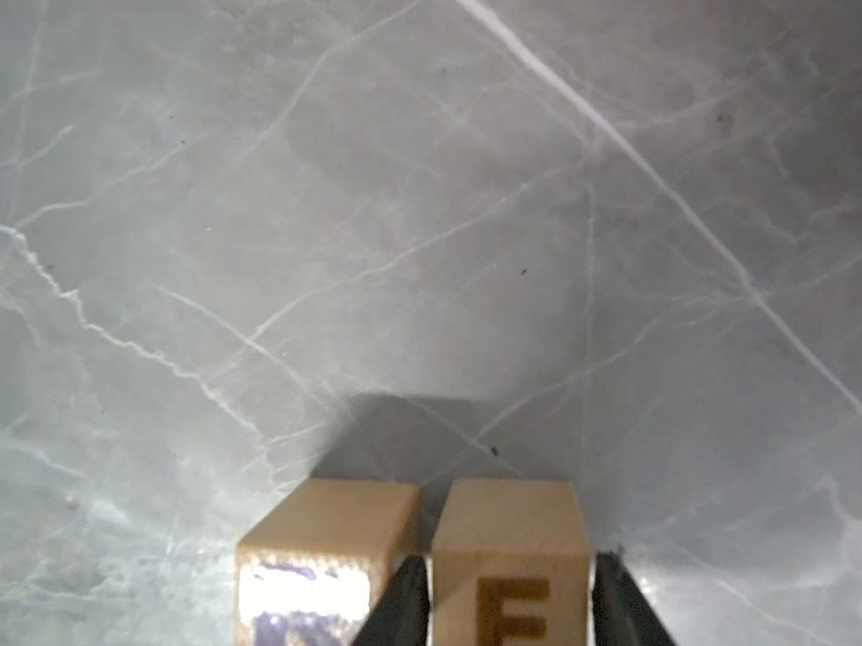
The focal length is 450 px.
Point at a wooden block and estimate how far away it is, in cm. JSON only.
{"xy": [510, 545], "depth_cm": 8.5}
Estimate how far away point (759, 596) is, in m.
0.113
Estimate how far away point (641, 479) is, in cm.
11.2
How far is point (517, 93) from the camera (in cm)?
10.6
